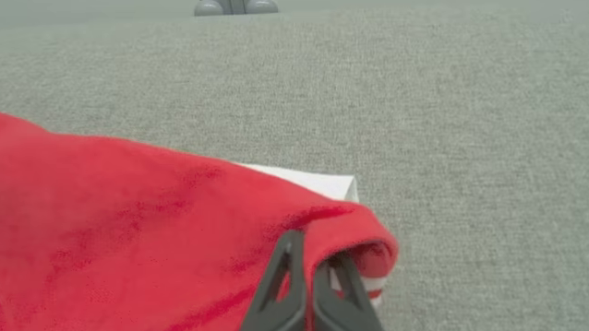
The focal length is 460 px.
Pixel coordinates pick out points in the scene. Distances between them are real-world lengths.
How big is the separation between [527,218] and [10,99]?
255 millimetres

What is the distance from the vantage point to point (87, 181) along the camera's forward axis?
0.513 feet

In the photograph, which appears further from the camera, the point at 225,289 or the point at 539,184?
the point at 539,184

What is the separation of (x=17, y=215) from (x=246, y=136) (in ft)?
0.31

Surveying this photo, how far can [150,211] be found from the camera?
0.503 ft

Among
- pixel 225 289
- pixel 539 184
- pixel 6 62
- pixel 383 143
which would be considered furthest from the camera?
pixel 6 62

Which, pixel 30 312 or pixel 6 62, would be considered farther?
pixel 6 62

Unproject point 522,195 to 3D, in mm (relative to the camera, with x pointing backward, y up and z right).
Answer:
(-172, -11, 86)

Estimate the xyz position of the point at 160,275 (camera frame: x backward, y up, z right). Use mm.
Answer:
(-147, -36, -44)

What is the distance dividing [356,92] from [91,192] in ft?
0.42

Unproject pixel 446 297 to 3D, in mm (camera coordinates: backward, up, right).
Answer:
(-144, -43, 49)

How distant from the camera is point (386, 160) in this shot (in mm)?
188

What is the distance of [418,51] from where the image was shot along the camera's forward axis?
250mm

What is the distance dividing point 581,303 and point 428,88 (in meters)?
0.12

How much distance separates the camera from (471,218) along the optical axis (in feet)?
0.54

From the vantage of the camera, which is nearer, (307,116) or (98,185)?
(98,185)

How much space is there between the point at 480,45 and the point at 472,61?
0.058ft

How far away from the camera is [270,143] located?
0.20 metres

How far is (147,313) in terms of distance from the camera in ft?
0.46

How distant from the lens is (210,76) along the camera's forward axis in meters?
0.25

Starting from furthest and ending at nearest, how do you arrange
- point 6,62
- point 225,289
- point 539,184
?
point 6,62 > point 539,184 > point 225,289

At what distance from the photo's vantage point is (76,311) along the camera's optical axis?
14.5 cm

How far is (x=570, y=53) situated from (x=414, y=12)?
9.0 centimetres
